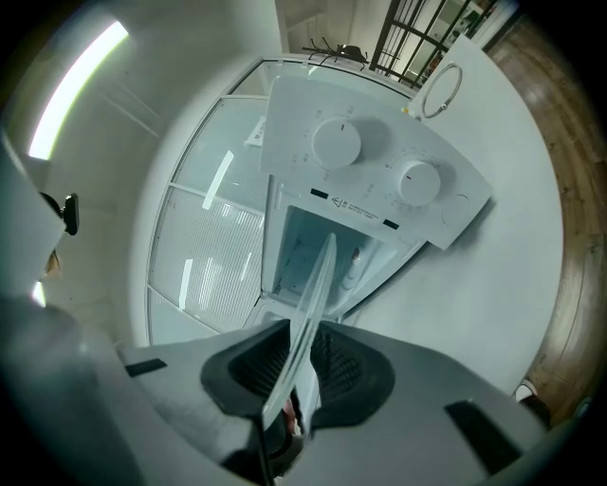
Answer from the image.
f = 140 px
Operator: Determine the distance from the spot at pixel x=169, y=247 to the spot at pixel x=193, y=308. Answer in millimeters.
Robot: 639 millimeters
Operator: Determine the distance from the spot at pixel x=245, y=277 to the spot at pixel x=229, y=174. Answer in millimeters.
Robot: 872 millimeters
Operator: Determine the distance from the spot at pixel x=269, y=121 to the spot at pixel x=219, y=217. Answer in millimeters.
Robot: 1181 millimeters
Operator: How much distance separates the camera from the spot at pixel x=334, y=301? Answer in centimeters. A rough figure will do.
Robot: 42 centimeters
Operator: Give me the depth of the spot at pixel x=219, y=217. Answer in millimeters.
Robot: 1067 millimeters
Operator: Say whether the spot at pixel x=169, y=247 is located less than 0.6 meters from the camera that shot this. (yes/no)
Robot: no
